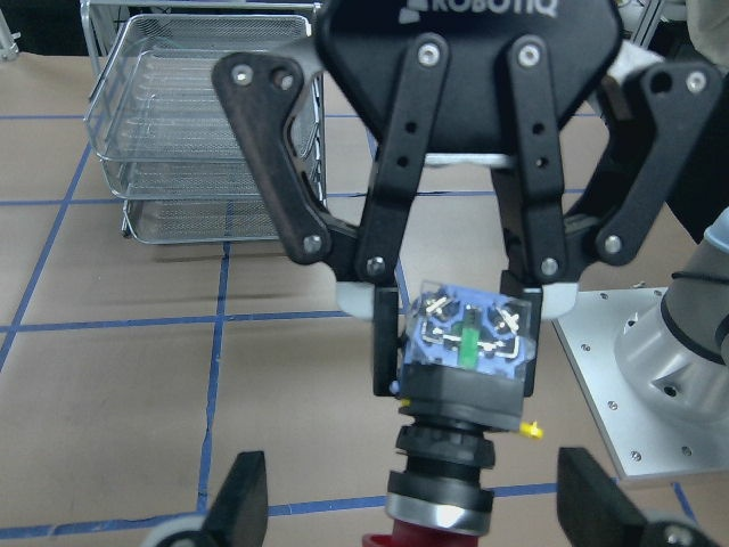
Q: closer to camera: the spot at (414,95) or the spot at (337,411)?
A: The spot at (414,95)
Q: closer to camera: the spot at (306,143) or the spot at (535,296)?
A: The spot at (535,296)
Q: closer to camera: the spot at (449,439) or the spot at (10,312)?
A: The spot at (449,439)
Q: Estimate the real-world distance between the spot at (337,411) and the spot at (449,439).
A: Roughly 17.7 inches
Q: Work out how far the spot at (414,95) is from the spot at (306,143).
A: Roughly 21.7 inches
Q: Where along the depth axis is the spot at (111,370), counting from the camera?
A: Roughly 23.7 inches
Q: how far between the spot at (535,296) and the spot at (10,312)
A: Roughly 26.9 inches
